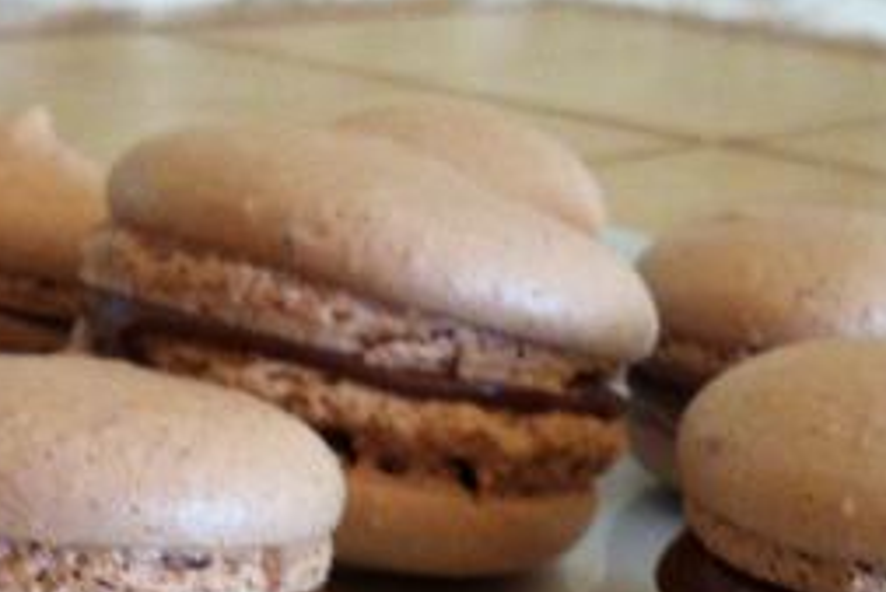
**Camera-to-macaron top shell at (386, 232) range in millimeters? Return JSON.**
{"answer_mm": 309}

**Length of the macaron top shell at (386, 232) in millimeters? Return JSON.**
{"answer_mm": 52}

